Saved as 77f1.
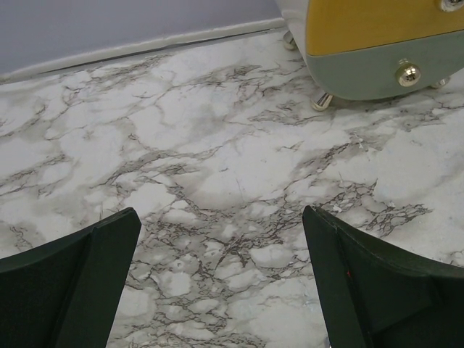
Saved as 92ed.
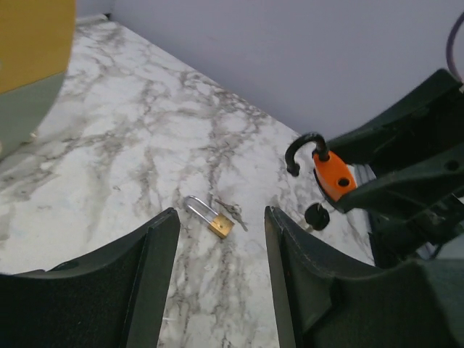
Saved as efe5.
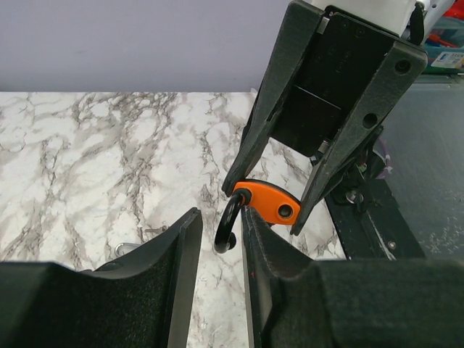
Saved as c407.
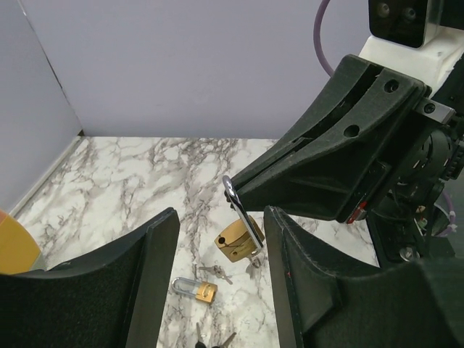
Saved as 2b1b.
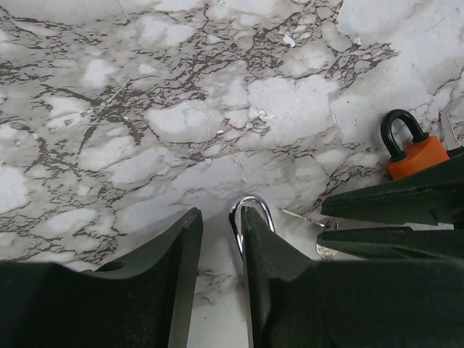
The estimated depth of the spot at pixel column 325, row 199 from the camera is 0.182 metres.
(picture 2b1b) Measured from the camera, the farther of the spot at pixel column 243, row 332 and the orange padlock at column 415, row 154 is the orange padlock at column 415, row 154.
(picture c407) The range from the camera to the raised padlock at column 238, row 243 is 0.183 metres.
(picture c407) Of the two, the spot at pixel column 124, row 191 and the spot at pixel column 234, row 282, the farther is the spot at pixel column 124, row 191.
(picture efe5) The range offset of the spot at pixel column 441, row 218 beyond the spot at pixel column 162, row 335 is 0.411 metres.
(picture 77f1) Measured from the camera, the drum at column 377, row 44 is 0.264 metres away.
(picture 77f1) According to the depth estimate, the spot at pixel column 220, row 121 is 0.359 metres from the camera.
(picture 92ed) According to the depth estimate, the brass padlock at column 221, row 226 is 0.366 metres from the camera.
